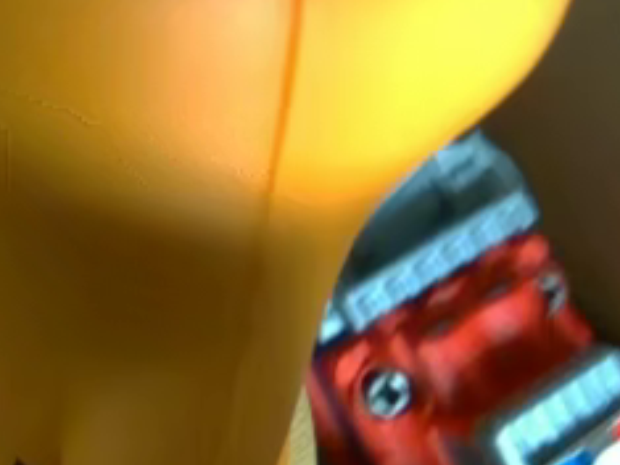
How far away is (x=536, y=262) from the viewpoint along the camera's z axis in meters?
0.20

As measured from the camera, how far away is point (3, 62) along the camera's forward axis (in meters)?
0.06

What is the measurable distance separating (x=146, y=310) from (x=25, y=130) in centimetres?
1.6

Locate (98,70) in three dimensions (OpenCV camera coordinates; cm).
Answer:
(-1.4, -1.1, 5.5)

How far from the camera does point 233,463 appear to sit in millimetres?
65

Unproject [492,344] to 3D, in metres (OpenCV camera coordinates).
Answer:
(0.034, 0.022, 0.184)

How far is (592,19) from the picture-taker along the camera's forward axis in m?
0.18

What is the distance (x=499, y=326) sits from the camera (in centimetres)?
18.4

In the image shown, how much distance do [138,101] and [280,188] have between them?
12 millimetres

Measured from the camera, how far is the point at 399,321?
7.29 inches

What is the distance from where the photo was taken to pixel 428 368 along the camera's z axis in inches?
7.12

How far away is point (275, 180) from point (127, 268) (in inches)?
0.47

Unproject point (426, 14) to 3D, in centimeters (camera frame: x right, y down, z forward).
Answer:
(0.8, -1.5, 6.3)

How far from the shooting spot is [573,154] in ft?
0.65

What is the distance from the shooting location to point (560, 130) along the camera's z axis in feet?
0.65

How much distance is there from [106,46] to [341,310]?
5.12 inches

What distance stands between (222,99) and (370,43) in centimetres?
1.1
